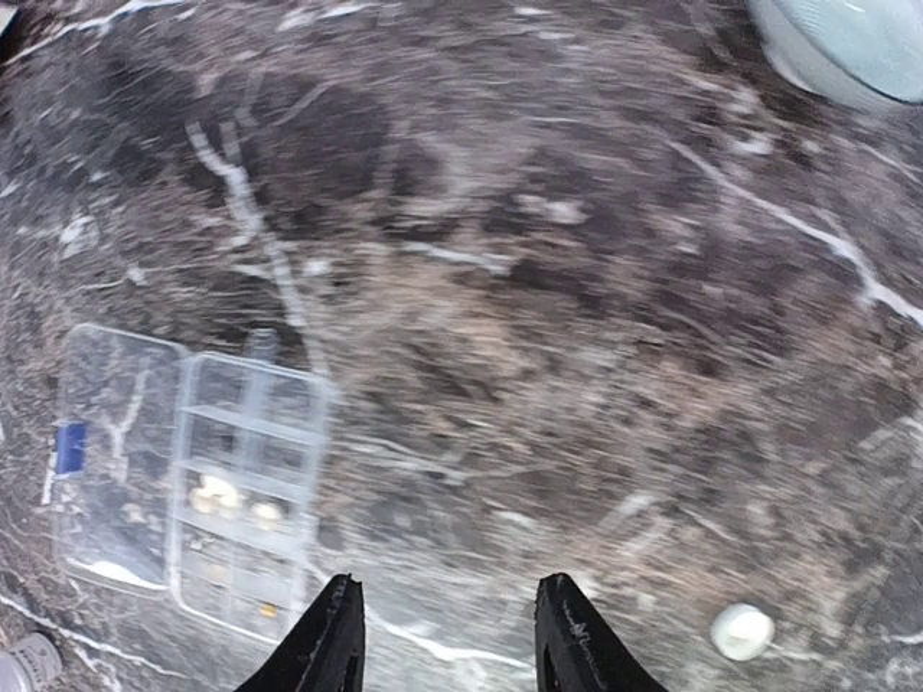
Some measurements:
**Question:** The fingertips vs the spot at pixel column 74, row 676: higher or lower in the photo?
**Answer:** The fingertips are higher in the photo.

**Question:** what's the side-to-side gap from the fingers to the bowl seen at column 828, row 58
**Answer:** Roughly 15.6 cm to the right.

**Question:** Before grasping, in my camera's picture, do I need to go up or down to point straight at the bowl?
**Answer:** Go up to aim at the bowl.

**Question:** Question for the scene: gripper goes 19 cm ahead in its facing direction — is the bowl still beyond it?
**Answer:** nope

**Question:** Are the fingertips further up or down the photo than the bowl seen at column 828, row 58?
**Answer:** The fingertips are further down in the photo.

